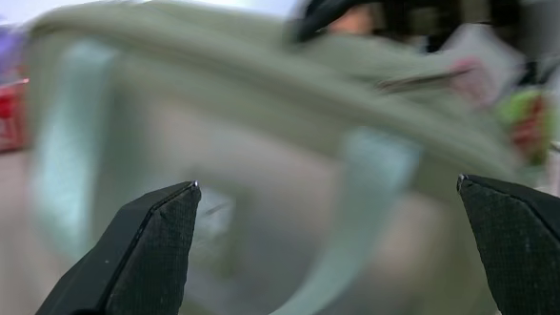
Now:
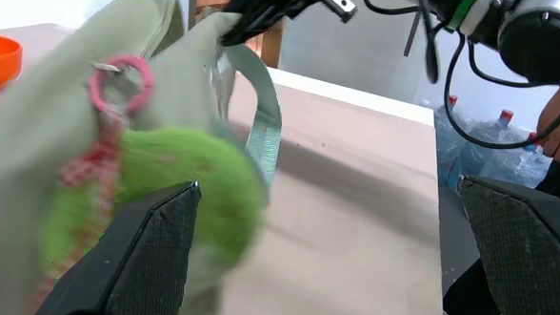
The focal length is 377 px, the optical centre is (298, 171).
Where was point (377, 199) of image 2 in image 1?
hidden
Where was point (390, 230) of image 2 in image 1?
hidden
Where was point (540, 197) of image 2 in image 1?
on the gripper
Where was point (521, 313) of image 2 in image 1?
on the gripper
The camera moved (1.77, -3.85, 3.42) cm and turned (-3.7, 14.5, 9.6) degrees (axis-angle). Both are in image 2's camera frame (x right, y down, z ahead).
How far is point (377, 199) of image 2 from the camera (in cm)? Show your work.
Same point in image 1: hidden, so can't triangulate
Estimated depth ≈ 39.1 cm
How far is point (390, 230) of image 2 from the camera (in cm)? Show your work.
Same point in image 1: hidden, so can't triangulate
Estimated depth ≈ 34.8 cm
